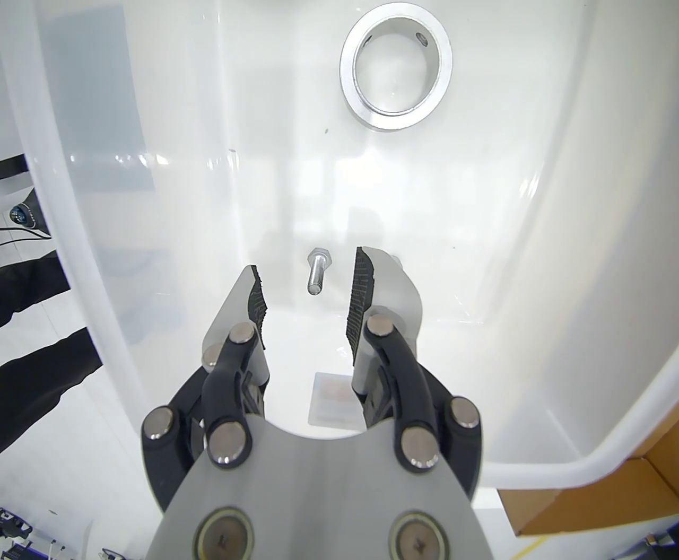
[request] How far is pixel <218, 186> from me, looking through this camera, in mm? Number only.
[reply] 152
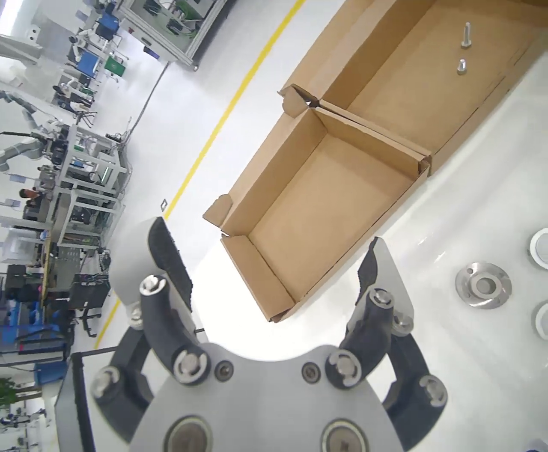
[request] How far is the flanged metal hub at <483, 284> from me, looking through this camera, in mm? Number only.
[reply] 221
